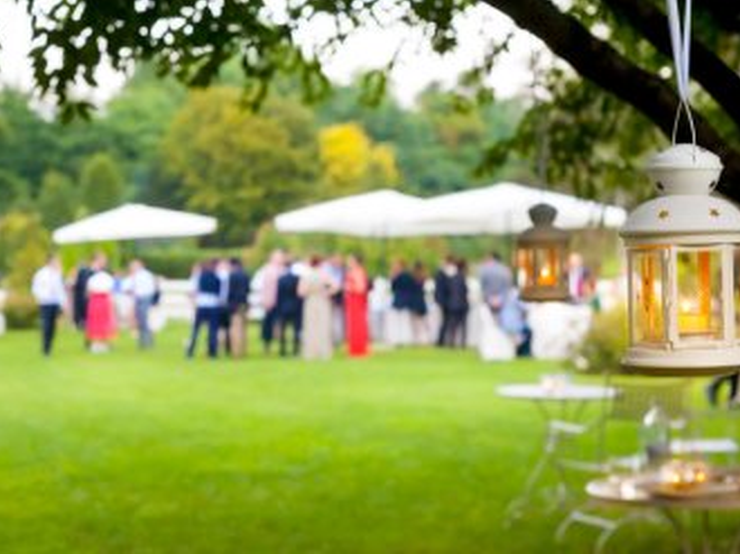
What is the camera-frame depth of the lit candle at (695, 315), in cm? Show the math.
Edge pixels: (687, 299), (687, 335)
Actual span across the line of sight: about 8.2 cm
Span in pixels = 335 - 299 = 36 px
Focal length: about 1900 px
Distance = focal length * actual span / span in pixels = 1900 * 8.2 / 36 = 432.8 cm
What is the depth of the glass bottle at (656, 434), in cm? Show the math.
Edge pixels: (655, 403), (655, 465)
Actual span across the line of sight: about 36.1 cm
Span in pixels = 465 - 403 = 62 px
Distance = focal length * actual span / span in pixels = 1900 * 36.1 / 62 = 1106.3 cm
